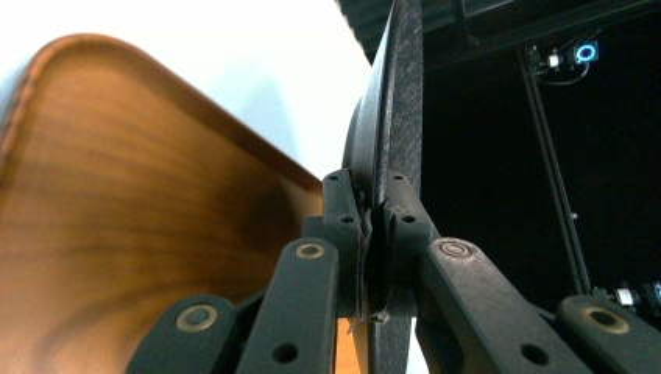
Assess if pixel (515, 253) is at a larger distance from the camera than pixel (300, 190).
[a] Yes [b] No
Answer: [a] Yes
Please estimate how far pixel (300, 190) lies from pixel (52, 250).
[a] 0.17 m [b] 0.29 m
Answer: [a] 0.17 m
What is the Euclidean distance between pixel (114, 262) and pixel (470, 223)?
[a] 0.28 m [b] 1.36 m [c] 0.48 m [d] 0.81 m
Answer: [b] 1.36 m
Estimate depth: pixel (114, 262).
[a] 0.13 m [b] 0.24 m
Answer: [a] 0.13 m
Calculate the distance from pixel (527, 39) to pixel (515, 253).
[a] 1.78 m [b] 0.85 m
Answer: [b] 0.85 m
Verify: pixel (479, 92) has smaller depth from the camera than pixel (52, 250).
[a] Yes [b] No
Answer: [b] No
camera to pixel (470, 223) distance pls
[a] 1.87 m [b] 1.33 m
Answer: [b] 1.33 m
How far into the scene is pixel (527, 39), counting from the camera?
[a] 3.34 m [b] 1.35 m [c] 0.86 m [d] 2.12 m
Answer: [b] 1.35 m
